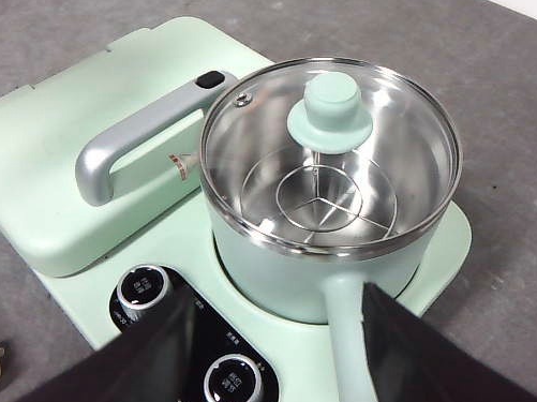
gripper advance needed to reach the mint-green griddle cover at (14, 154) (m):
0.24
jaw tip to the silver bar handle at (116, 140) distance (m):
0.23
the mint-green griddle cover horizontal offset from tool tip (m):
left by 0.19
